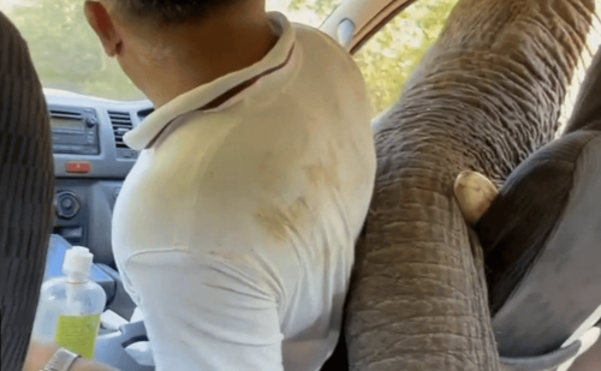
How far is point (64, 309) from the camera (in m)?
1.045
